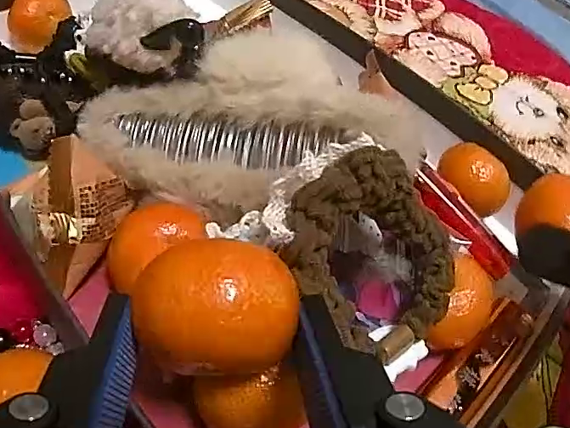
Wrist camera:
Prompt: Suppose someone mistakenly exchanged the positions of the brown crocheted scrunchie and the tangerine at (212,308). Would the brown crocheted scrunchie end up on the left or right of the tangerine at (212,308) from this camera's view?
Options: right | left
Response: left

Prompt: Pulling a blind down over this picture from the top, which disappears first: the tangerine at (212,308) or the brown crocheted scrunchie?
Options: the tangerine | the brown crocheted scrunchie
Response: the brown crocheted scrunchie

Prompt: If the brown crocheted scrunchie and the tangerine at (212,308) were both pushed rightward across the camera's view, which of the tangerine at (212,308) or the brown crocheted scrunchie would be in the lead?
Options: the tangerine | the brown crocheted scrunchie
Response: the brown crocheted scrunchie

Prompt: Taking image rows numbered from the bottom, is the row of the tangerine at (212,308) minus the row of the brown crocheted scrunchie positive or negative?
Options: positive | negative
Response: negative

